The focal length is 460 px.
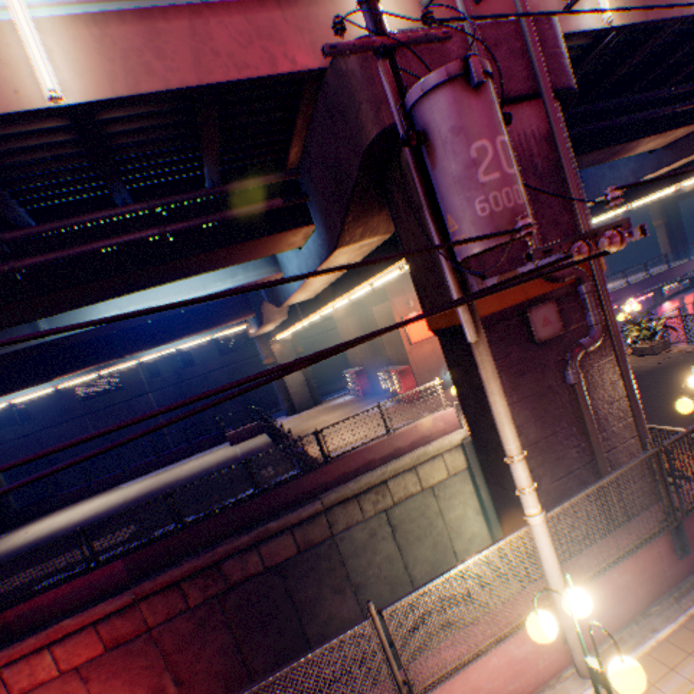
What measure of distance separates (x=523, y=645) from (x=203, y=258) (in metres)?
9.48

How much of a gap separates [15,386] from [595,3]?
88.8 ft

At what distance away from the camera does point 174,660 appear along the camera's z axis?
46.6 feet

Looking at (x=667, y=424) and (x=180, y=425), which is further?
(x=180, y=425)

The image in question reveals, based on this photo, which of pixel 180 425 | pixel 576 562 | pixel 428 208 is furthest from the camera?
pixel 180 425

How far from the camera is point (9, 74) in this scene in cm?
655

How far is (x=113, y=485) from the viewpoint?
34.1 meters

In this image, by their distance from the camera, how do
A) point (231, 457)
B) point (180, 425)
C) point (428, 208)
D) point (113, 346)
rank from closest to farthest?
point (428, 208) < point (113, 346) < point (231, 457) < point (180, 425)

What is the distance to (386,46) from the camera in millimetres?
5117

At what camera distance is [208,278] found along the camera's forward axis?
1563 cm

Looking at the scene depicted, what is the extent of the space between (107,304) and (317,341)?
1395 inches

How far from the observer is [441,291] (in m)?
7.64

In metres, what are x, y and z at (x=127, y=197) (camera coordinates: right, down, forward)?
(-4.20, -2.86, 9.58)

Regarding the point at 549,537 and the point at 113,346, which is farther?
the point at 113,346

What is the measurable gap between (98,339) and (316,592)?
17296 millimetres

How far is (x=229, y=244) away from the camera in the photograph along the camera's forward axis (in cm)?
1053

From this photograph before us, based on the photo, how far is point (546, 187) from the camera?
7818 millimetres

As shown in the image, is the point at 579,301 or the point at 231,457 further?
the point at 231,457

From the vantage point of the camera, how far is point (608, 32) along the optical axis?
375 inches

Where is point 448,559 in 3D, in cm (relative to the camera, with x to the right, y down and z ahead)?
(389, 808, 1675)

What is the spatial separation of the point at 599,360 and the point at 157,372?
45.3 meters

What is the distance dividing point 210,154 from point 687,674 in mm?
10831

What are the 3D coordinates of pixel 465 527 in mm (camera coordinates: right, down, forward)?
(4624, 6994, 17041)
